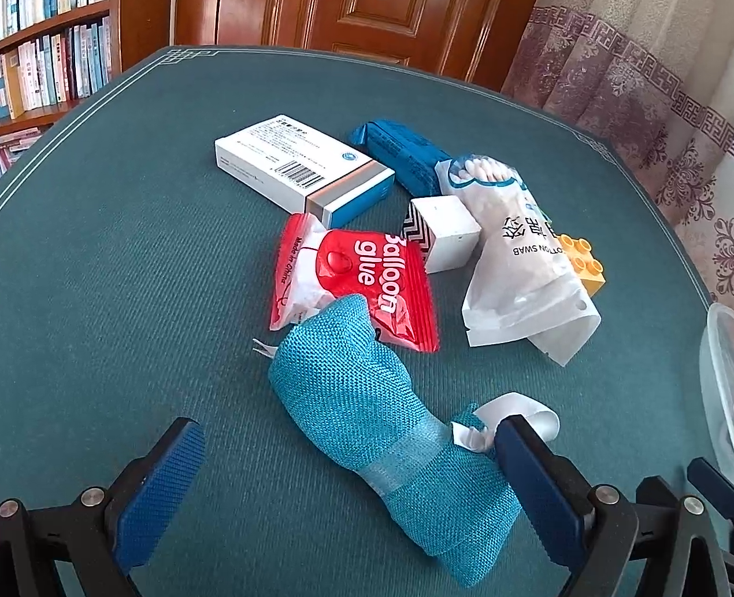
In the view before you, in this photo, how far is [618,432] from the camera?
157 millimetres

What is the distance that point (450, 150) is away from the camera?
29.3cm

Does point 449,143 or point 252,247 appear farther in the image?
point 449,143

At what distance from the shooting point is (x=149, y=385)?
123mm

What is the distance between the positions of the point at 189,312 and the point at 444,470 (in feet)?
0.41

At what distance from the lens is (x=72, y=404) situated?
0.11 m

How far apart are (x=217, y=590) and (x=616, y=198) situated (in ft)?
1.65

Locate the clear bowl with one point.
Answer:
(724,372)

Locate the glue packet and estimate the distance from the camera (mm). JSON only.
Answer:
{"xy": [355, 280], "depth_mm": 147}

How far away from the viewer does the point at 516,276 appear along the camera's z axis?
15.7cm

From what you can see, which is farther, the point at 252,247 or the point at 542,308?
the point at 252,247

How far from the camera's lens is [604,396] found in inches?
6.68

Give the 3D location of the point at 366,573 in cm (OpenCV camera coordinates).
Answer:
(0.1, 9.7, 9.9)

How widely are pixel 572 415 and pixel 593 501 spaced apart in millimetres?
113

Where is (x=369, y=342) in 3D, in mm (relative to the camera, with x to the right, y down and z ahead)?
(1, 14, 114)

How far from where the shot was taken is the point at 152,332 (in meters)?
0.14

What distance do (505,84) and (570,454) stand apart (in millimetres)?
838

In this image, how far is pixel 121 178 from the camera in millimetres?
192

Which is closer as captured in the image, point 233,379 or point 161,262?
point 233,379
